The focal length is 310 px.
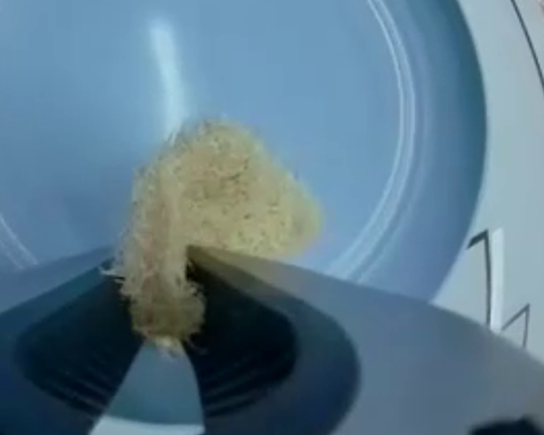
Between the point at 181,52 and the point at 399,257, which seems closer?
the point at 181,52

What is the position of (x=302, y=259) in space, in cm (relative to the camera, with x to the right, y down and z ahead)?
(1.3, 1.8, 14.5)

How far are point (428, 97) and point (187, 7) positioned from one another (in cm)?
11.3

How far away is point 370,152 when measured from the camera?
0.449 feet

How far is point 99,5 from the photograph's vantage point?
0.096 metres

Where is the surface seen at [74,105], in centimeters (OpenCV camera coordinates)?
(-7.8, -4.1, 10.2)

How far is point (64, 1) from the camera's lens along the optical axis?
0.089 meters

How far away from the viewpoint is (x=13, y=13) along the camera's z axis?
0.263ft

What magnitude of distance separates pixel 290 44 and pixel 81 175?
0.348 ft

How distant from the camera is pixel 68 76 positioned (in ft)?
0.323

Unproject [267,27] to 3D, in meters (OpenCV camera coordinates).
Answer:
(0.003, -0.081, 0.121)

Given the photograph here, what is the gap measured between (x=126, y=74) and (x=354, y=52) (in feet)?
0.333

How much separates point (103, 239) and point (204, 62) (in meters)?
0.084

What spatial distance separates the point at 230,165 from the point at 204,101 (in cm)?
2.9

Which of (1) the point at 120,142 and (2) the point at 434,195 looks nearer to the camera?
(1) the point at 120,142

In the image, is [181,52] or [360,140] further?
[360,140]

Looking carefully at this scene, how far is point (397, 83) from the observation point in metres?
0.132

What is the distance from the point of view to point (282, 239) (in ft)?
0.448

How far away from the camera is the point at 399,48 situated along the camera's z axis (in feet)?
0.422

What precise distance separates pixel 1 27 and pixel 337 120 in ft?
0.510

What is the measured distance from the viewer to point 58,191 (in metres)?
0.105
